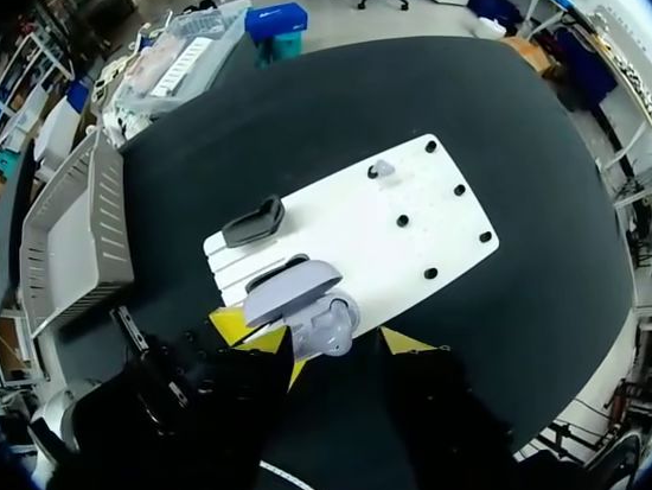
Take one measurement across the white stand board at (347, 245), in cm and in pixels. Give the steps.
Real size ≈ 15.6 cm
Opposite edges: (316, 183), (385, 320)
Size in pixels = √((385 − 316)² + (320 − 183)²) = 153 px
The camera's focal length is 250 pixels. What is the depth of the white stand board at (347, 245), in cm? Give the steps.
Distance = focal length × real size ÷ size in pixels = 250 × 15.6 ÷ 153 = 25.5 cm
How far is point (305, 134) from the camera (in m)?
0.284
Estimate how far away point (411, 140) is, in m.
0.272
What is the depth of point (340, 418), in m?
0.216
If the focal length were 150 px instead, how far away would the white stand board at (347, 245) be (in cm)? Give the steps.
Distance = focal length × real size ÷ size in pixels = 150 × 15.6 ÷ 153 = 15.3 cm
